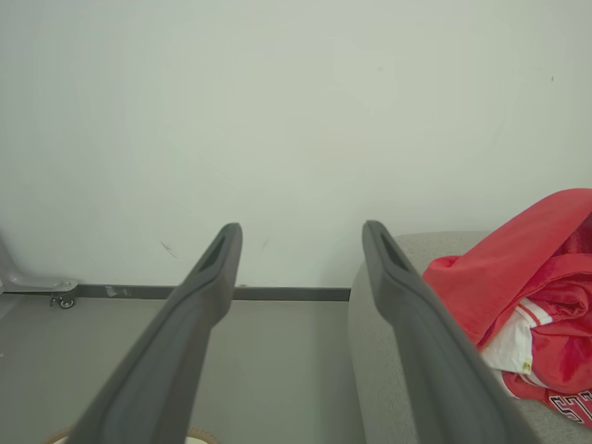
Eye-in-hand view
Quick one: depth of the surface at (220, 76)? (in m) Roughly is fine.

0.65 m

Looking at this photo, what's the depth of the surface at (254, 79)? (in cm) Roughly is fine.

65 cm

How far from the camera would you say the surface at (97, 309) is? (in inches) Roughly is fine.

35 in

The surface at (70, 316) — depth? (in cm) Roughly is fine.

85 cm

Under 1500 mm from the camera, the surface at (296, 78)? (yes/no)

Yes

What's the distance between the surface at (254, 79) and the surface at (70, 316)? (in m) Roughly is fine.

0.84 m

